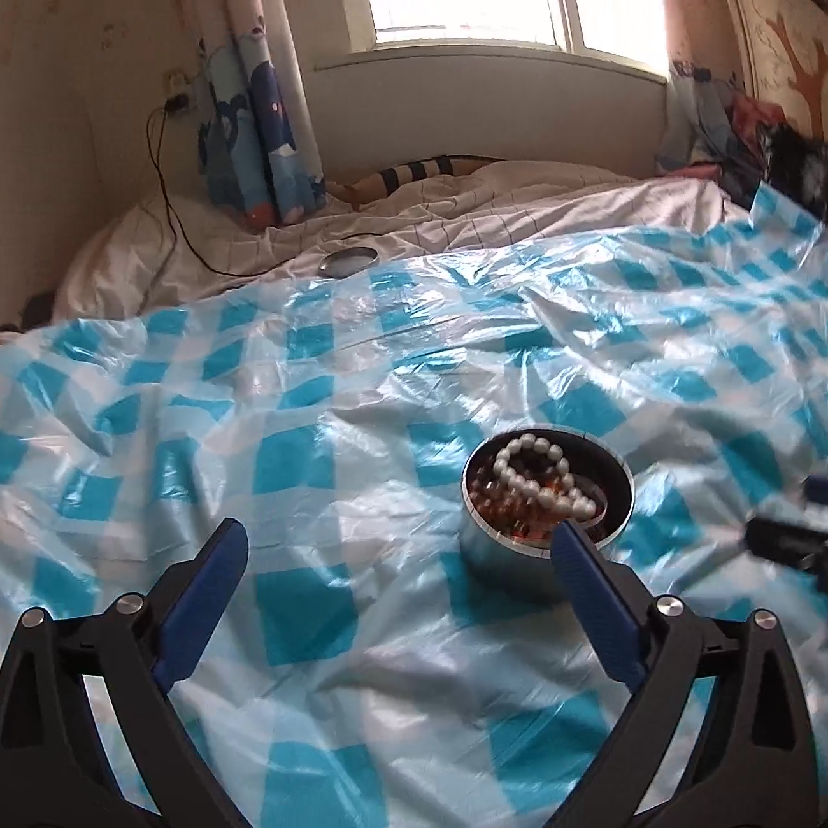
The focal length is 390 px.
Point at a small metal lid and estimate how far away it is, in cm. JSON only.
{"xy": [344, 263], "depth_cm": 61.8}
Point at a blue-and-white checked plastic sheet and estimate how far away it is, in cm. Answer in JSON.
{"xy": [362, 685], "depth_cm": 16.3}
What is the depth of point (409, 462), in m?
0.271
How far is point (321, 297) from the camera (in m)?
0.514
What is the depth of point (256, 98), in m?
0.554
